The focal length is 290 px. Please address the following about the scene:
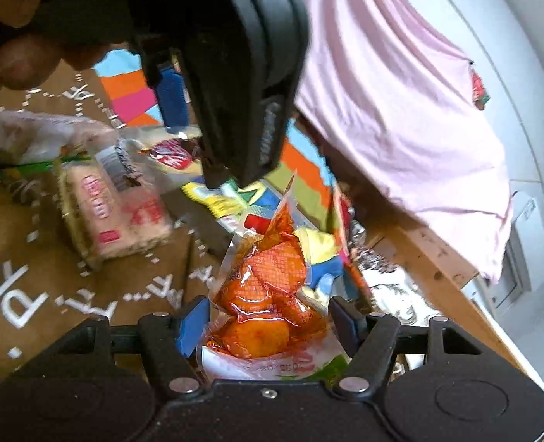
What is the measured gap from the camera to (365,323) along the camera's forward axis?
0.328 feet

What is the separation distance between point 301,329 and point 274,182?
0.496 meters

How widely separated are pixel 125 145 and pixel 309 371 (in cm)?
24.5

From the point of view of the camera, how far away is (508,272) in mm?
1511

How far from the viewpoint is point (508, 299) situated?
1608 mm

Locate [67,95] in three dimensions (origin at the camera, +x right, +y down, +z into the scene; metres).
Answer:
(-0.222, -0.139, 0.236)

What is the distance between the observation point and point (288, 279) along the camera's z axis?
140 mm

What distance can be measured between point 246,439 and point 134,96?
0.468 metres

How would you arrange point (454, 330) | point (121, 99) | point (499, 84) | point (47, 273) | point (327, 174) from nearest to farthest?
point (454, 330), point (47, 273), point (121, 99), point (327, 174), point (499, 84)

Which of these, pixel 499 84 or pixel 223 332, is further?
pixel 499 84

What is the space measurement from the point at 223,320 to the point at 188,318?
0.112 feet

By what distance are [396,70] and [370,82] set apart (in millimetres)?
118

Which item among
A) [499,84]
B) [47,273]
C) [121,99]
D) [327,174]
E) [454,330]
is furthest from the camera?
[499,84]

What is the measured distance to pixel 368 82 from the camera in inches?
30.91

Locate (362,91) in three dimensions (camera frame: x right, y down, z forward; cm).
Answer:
(27.0, -39.1, 78.3)

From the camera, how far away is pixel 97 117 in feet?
0.880

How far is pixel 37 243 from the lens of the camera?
12.0cm

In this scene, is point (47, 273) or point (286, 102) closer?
point (286, 102)

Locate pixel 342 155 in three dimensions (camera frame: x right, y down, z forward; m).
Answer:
(0.216, -0.202, 0.857)

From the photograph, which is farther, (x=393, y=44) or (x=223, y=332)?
(x=393, y=44)

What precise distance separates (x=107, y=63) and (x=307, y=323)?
432 mm

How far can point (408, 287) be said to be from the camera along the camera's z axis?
1.846ft

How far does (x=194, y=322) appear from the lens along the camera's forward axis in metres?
0.099
